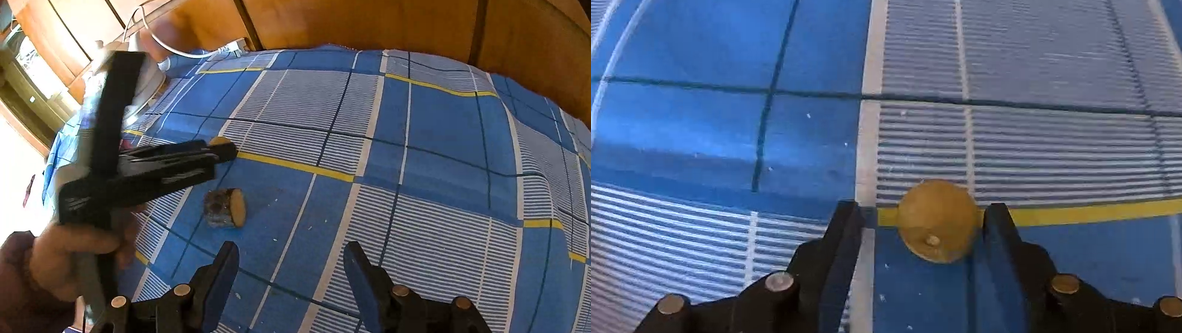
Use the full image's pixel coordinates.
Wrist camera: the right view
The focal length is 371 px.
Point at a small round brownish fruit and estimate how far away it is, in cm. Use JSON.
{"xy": [936, 228], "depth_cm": 10.6}
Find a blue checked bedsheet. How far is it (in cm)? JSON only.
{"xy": [712, 31], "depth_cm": 15.4}
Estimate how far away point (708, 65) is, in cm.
14.5
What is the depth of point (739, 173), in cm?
12.5
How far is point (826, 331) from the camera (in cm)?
7.0
